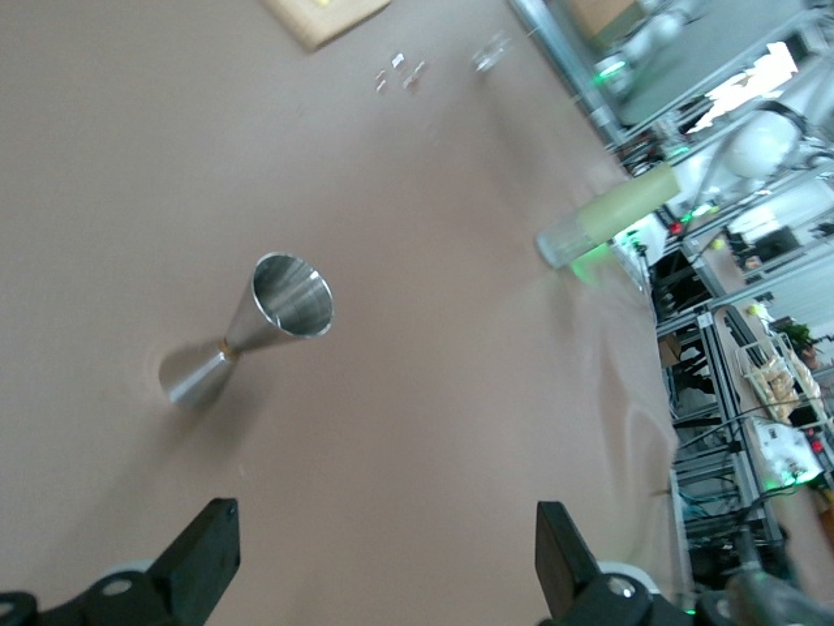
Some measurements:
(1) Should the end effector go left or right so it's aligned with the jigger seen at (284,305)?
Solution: left
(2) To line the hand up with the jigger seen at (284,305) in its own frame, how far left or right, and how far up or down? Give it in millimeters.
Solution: 70 to the left, then 58 up
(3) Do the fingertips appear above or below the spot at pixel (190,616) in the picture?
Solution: above
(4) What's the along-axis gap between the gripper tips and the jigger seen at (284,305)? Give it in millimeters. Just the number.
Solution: 137
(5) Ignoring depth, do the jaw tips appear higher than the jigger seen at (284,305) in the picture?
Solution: no
